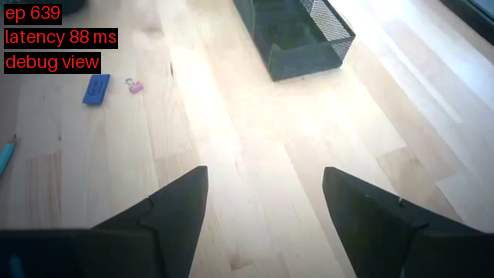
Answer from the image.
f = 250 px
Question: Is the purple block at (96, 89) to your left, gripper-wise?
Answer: Yes.

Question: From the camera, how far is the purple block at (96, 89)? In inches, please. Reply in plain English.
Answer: The range from the camera to the purple block at (96, 89) is 12.1 inches.

